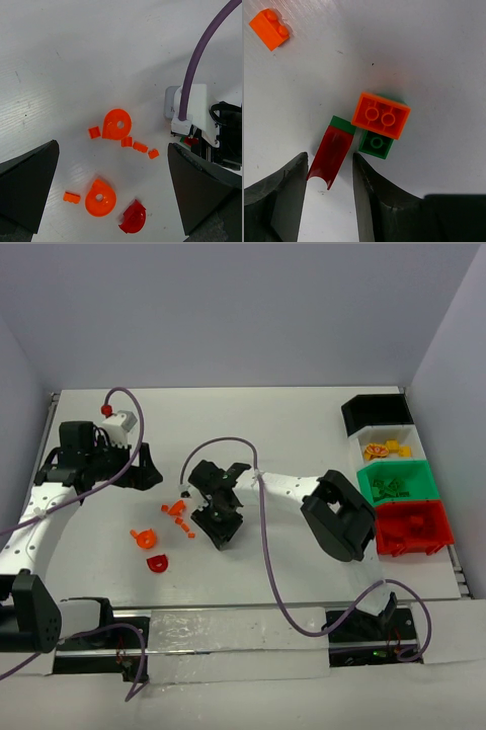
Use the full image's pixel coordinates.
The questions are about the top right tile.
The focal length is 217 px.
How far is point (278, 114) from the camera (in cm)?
14.2
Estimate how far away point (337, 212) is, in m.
0.20
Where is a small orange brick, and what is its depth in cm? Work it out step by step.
Location: (269, 28)
Endpoints: (259, 37), (279, 21)
Size in the image = √((279 − 259)² + (37 − 21)²) = 26 px
Physical size ≈ 1.2 cm
Depth = focal length × physical size ÷ size in the image = 217 × 1.2 ÷ 26 = 10.0 cm
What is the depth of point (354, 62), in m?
0.11
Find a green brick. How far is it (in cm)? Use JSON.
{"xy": [376, 145], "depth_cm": 11.7}
